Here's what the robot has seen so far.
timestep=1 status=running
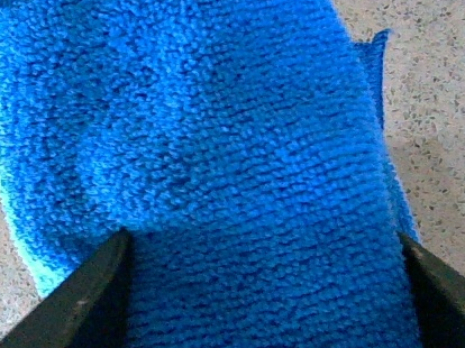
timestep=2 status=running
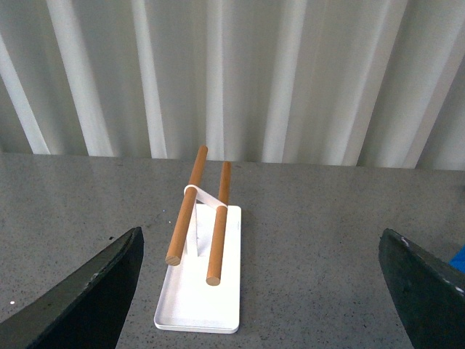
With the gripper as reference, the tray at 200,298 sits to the left.
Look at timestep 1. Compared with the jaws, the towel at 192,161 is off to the left.
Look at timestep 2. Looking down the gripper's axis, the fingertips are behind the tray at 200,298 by 17.5 centimeters.
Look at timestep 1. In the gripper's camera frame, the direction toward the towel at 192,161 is up.
